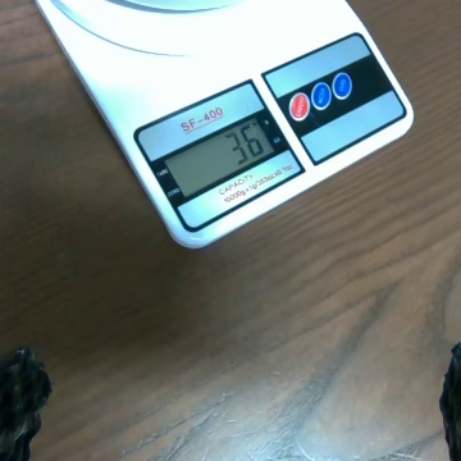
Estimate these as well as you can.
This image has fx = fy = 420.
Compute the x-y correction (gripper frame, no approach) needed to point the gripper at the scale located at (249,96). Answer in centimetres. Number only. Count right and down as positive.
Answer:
(0.1, -4.1)
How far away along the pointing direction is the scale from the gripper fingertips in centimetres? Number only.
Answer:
14.8
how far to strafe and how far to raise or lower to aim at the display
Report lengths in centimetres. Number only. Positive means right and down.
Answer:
(-0.5, -2.0)
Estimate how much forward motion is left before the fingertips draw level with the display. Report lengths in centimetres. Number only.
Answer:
13.1
